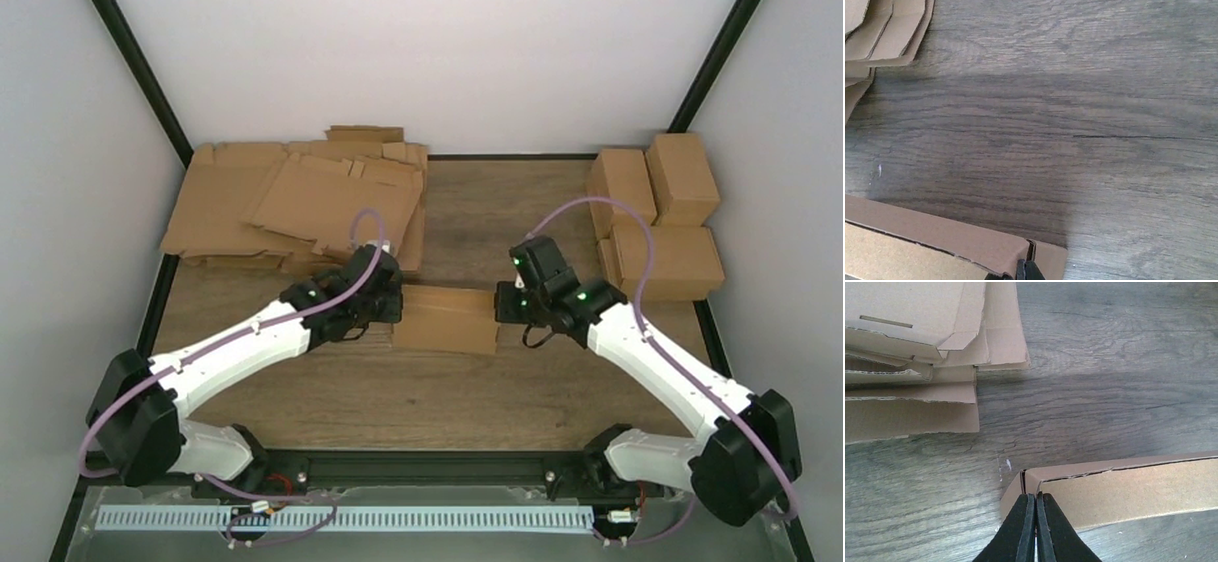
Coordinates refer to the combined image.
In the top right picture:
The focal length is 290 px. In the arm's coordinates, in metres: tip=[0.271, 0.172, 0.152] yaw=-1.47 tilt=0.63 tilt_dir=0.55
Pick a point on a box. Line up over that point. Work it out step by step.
Box: pixel (885, 244)
Going straight down, the gripper lands at: (1066, 238)
Offset right in the image ≈ -0.049 m
Offset up in the image ≈ 0.009 m (measured parallel to the ground, though from here the point appears below the landing spot)
Image right, in the arm's axes = (cos(yaw), sin(yaw)) = (cos(-1.47), sin(-1.47)) = (0.101, -0.995)
Image up, in the arm's axes = (-sin(yaw), cos(yaw)) = (0.995, 0.101)
Move = offset right × image right + offset up × image up = -0.049 × (0.101, -0.995) + 0.009 × (0.995, 0.101) = (0.004, 0.050) m
Target = tip + move = (0.271, 0.172) + (0.004, 0.050) = (0.275, 0.222) m
Length of the move = √(0.004² + 0.050²) = 0.050 m
Lined up before the move (within 0.02 m)? 0.050 ≥ 0.02, so no
